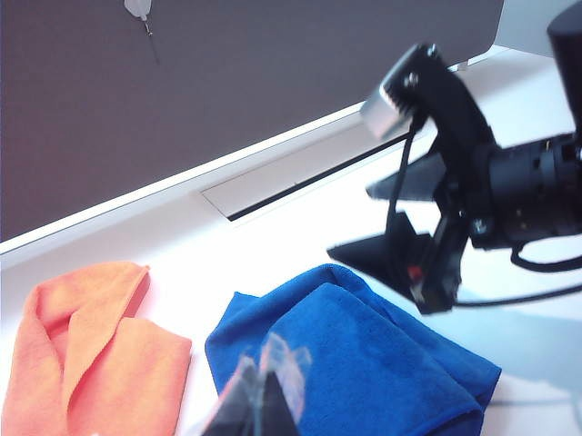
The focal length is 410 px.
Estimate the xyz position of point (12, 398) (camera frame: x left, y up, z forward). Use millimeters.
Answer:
(245, -154, 352)

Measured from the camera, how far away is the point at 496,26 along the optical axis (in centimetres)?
92.5

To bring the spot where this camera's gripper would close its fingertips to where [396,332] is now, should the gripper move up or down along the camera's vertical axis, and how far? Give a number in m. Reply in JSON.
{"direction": "down", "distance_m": 0.051}

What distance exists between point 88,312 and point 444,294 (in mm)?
346

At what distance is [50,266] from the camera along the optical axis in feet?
1.651

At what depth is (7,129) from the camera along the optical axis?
45.1 cm

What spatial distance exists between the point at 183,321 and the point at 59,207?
24.5cm

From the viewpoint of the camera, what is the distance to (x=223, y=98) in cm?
59.8

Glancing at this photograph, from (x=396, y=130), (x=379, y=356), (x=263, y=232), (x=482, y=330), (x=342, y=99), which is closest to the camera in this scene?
(x=396, y=130)

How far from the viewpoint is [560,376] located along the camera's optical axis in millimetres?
356

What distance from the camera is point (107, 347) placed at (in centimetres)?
38.3

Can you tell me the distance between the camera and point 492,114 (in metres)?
0.757

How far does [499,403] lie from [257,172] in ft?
1.454

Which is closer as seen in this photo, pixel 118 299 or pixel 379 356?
pixel 379 356

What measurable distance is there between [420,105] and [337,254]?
116 mm

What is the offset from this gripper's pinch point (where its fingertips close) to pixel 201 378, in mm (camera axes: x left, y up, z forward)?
(79, -107, 281)

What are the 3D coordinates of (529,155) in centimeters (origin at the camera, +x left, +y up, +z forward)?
(-12.5, 3.4, 22.5)

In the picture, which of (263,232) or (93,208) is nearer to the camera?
(263,232)

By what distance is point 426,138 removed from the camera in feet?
2.293

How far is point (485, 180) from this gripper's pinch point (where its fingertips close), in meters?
0.191

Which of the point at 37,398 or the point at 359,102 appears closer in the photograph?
the point at 37,398

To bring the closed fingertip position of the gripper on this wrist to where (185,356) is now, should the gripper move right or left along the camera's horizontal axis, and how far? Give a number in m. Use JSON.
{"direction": "left", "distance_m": 0.093}

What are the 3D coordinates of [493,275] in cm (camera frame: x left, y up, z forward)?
(-20.8, -6.0, 44.3)

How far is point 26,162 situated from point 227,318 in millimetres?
301

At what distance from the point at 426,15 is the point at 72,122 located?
24.95 inches

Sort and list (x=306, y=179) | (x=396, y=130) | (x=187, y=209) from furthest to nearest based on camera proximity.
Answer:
(x=306, y=179), (x=187, y=209), (x=396, y=130)

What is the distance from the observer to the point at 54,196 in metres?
0.520
